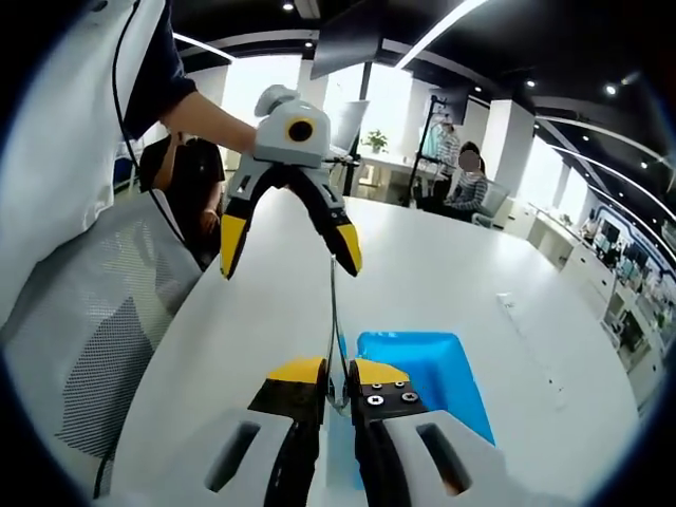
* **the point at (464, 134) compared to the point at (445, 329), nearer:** The point at (445, 329).
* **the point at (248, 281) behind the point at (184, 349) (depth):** 12.4 cm.
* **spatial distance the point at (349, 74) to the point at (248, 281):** 421.3 cm.
